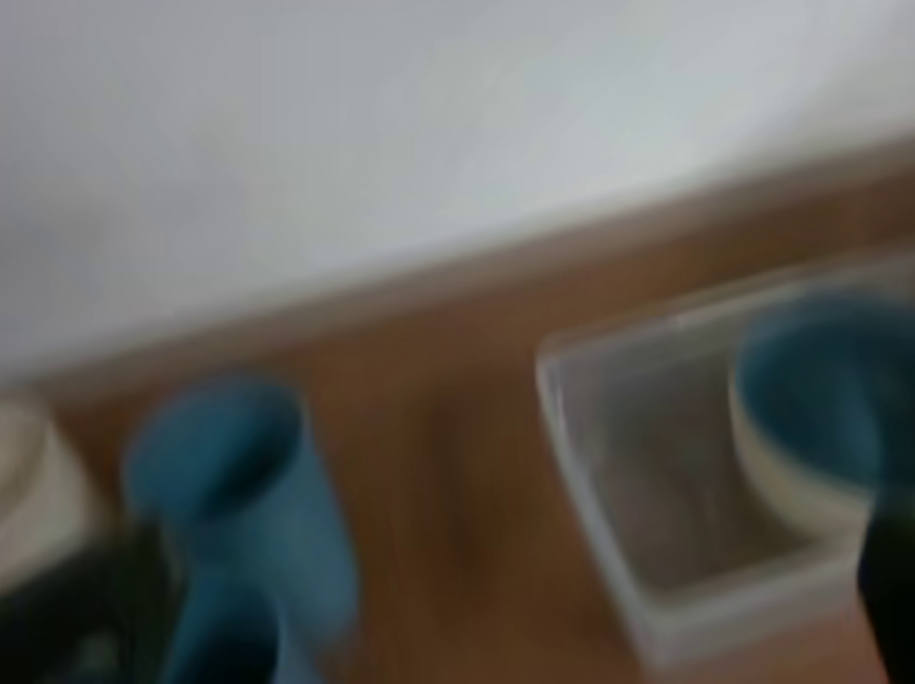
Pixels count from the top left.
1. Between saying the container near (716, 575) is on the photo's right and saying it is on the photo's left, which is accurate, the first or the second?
the first
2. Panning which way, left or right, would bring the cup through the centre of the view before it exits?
left
